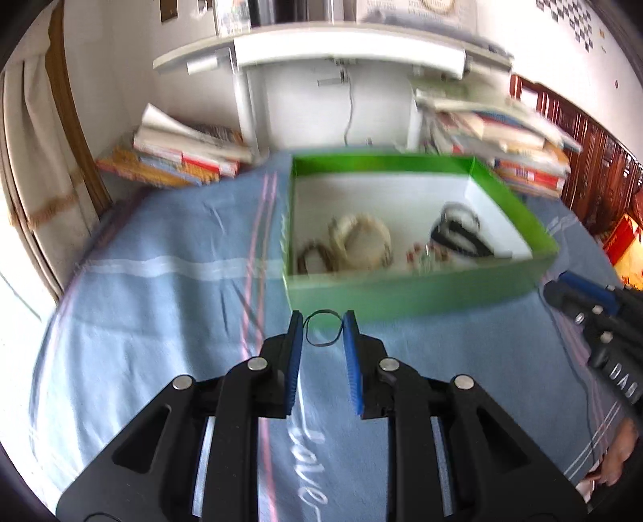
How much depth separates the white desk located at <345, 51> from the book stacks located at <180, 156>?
17.5 cm
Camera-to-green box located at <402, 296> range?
17.7 cm
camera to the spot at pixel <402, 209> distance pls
32.6 cm
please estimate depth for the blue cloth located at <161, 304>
22.7 cm
